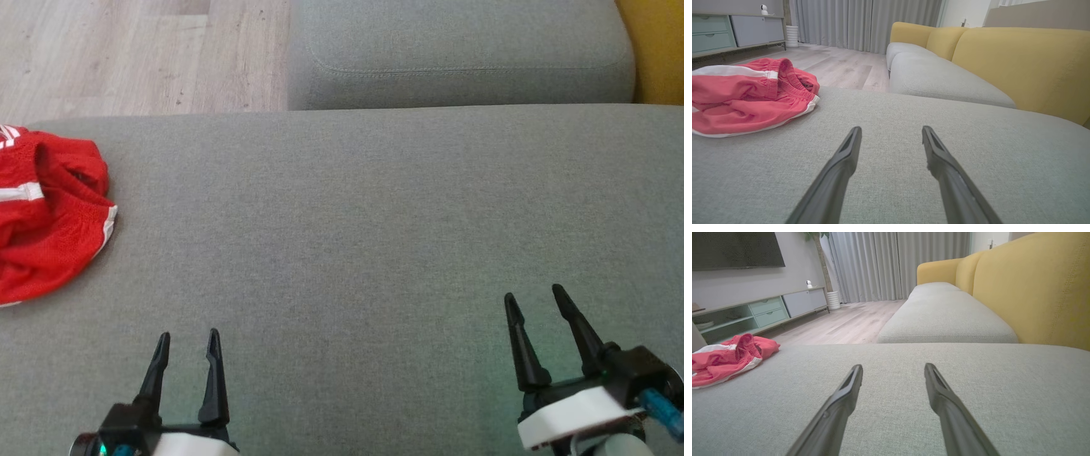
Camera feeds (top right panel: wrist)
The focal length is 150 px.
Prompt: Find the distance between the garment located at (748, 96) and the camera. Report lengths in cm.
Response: roughly 25.6 centimetres

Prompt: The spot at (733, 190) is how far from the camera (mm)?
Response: roughly 154 millimetres

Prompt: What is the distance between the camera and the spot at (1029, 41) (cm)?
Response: roughly 72.3 centimetres

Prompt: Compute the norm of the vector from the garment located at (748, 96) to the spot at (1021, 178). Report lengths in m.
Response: roughly 0.459 metres

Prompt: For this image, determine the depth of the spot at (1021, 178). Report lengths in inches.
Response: roughly 8.4 inches

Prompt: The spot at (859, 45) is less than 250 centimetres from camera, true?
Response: no

